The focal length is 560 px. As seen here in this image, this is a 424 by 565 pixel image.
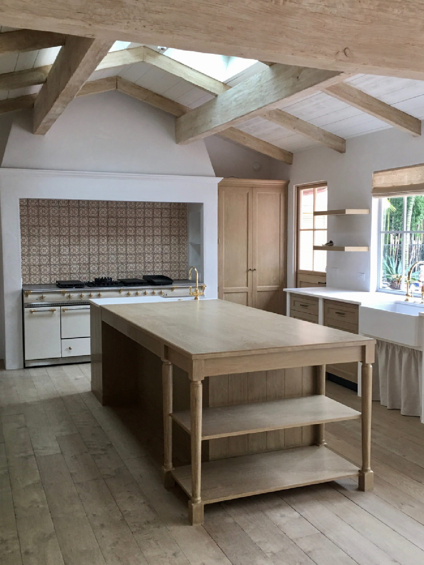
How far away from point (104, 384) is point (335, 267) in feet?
9.85

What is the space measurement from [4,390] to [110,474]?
2.32 meters

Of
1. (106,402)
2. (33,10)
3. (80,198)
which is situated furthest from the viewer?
(80,198)

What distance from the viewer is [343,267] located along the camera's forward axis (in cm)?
626

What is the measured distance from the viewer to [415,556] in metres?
2.50

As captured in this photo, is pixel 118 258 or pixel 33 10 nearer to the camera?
pixel 33 10

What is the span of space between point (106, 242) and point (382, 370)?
12.3 ft

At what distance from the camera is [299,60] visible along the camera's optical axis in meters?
2.47

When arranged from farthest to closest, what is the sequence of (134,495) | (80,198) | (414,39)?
(80,198) → (134,495) → (414,39)

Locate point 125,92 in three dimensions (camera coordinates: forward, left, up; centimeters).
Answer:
(638, 99, 216)

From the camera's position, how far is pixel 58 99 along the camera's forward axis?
4.65 meters

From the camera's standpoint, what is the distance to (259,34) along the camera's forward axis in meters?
2.32

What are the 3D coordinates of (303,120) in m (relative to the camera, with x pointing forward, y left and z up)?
(6.01, -0.98, 1.74)

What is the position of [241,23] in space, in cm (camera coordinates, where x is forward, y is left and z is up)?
(229, -12, 106)

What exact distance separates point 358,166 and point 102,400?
355 cm

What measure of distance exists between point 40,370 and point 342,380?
321 centimetres

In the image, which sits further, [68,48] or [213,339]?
[68,48]

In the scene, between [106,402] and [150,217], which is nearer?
[106,402]

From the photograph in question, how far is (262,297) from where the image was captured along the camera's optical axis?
738cm

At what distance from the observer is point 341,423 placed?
14.1 feet

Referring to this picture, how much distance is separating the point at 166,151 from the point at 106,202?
99cm

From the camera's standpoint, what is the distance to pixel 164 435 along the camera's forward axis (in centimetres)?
323

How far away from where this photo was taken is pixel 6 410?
185 inches
